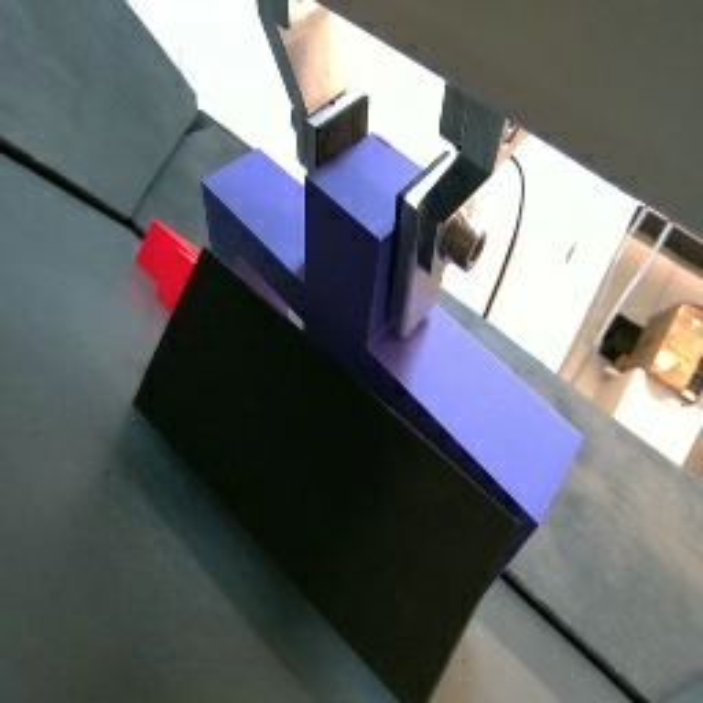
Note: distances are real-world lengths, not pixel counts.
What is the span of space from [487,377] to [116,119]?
457 mm

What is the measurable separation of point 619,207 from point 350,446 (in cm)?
51.8

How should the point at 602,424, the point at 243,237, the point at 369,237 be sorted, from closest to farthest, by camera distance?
1. the point at 369,237
2. the point at 243,237
3. the point at 602,424

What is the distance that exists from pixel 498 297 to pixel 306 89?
46.4 cm

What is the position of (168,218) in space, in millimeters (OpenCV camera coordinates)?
(-191, -112, 470)

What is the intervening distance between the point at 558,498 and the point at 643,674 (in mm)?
103

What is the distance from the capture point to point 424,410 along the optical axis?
0.432 ft

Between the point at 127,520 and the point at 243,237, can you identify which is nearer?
the point at 127,520

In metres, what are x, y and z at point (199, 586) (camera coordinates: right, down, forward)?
(-0.034, 0.041, 0.100)

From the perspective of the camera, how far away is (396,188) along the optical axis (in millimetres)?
128

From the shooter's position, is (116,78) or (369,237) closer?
(369,237)

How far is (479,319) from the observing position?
473 millimetres

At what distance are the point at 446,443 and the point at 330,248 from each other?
5.7cm

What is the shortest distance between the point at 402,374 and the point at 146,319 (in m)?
0.17

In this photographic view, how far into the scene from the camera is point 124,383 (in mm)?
159

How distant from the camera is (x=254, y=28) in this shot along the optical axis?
2.022ft

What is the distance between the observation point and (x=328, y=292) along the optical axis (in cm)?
14.2

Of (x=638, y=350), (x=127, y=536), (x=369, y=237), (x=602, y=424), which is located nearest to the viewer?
(x=127, y=536)

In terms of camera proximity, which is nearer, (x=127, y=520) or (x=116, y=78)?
(x=127, y=520)

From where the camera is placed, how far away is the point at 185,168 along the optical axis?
52.6cm

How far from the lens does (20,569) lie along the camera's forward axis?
0.07 metres

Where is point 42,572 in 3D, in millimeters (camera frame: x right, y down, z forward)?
(-53, 29, 76)

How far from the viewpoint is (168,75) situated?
0.54m
